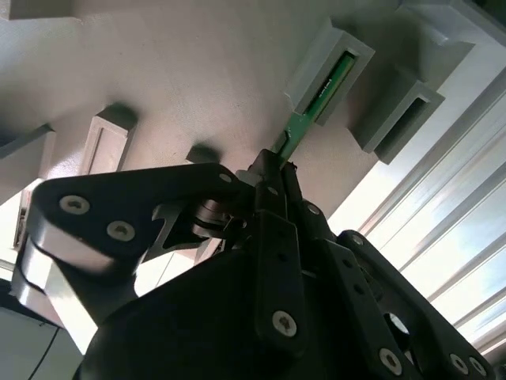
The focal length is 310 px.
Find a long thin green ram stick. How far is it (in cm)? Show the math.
Location: (299, 124)
Edge pixels: (278, 153), (349, 53)
Apparent span = √((349 − 278)² + (153 − 53)²) = 123 px
Real span ≈ 5.5 cm
Depth = focal length × real span / apparent span = 310 × 5.5 / 123 = 13.9 cm
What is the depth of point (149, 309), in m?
0.063
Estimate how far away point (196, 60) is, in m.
0.144
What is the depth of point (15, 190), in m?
0.160
